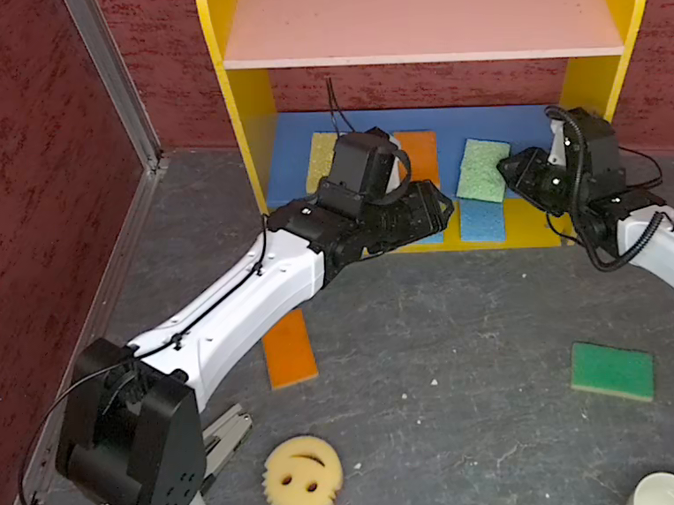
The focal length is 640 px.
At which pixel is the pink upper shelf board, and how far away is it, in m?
(456, 12), 0.834 m
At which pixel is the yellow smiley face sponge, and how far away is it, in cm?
(303, 475), 82.2 cm
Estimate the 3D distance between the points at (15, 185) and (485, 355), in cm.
70.2
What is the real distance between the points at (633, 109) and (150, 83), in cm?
88.5
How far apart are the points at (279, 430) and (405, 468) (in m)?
0.18
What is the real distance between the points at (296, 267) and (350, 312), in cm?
45.6
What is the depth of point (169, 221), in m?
1.14
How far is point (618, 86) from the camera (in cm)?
83.9
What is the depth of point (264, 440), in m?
0.88
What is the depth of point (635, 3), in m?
0.75
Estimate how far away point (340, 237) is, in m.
0.62
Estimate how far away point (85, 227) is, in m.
1.05
